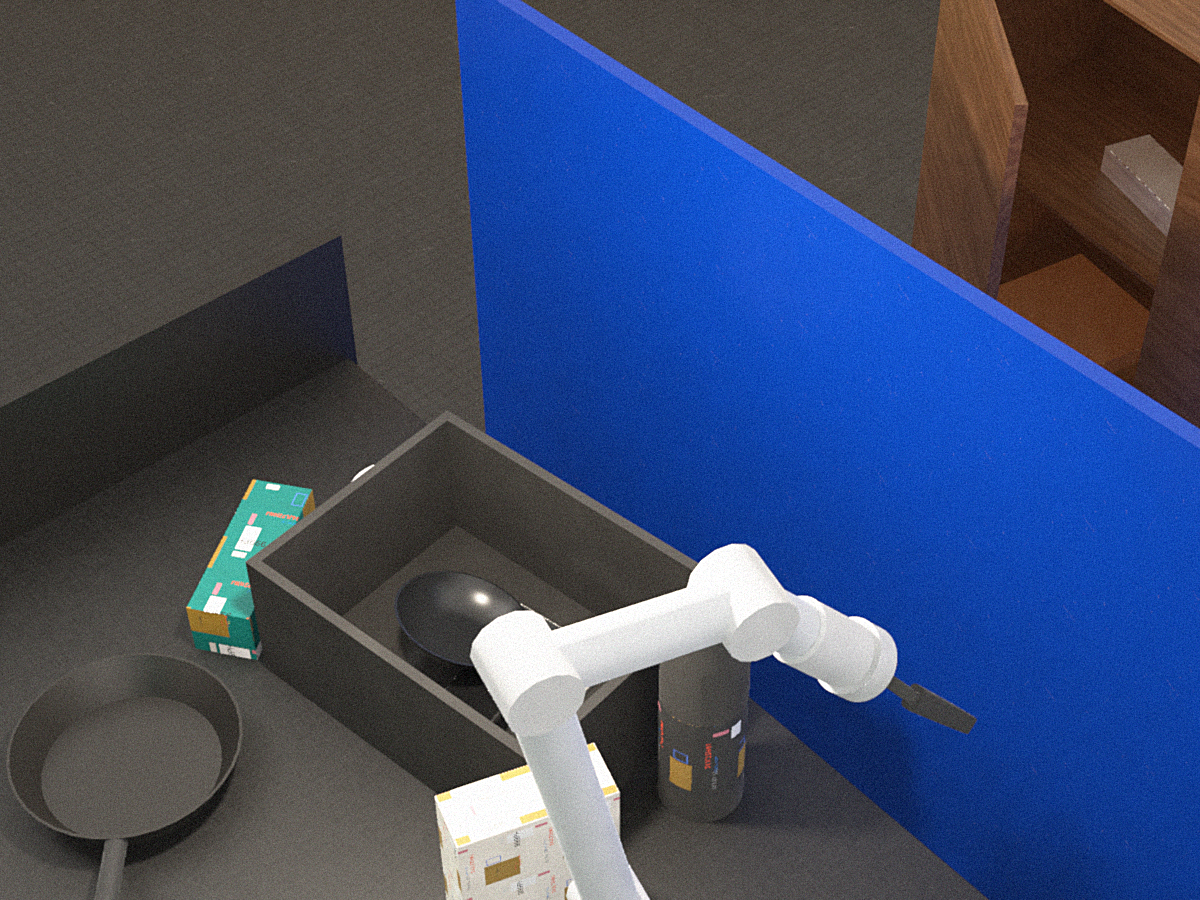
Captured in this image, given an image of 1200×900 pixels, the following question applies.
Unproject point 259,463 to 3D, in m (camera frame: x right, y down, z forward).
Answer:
(-0.409, 0.016, 2.449)

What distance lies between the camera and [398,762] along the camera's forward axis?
2118 mm

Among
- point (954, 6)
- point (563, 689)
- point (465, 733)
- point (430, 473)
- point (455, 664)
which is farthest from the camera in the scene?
point (954, 6)

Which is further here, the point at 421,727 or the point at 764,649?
the point at 421,727

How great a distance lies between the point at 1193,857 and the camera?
2079 mm

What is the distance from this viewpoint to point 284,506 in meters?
2.300

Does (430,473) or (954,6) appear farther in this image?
(954,6)

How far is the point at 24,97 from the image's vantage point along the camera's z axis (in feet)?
14.308

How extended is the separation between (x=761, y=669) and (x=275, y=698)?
2.257 feet

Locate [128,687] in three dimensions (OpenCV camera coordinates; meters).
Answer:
(-0.505, 0.255, 2.183)

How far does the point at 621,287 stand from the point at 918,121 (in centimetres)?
200.9

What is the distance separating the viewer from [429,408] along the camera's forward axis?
3.642 metres

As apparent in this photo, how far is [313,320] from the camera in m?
2.504

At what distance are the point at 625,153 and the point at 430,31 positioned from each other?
236.4 cm

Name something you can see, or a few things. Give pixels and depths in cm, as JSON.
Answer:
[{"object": "bowl", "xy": [450, 613], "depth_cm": 222.9}, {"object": "pan", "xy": [124, 752], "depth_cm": 213.4}]

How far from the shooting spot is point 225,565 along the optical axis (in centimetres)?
223.6

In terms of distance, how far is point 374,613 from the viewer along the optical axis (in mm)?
2270

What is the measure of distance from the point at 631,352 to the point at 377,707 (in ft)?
2.001
